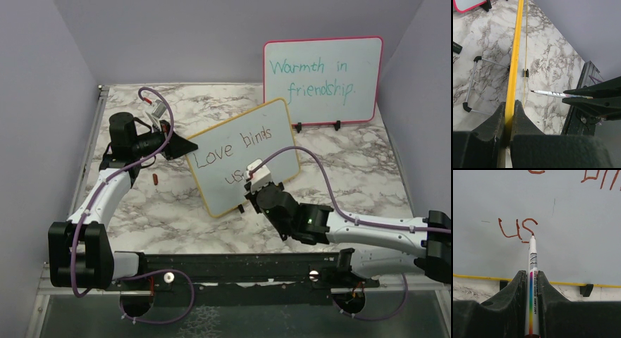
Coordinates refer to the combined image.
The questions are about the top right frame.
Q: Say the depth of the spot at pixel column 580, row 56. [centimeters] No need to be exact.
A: Depth: 84 cm.
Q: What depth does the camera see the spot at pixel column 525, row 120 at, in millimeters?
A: About 98 mm from the camera.
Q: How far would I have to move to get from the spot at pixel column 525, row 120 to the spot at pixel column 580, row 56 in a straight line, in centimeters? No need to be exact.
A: I'd say 80 cm.
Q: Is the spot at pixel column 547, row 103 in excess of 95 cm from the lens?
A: No.
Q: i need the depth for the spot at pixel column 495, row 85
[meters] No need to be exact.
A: Looks like 0.40 m.
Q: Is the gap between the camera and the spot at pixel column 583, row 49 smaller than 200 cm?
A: Yes.
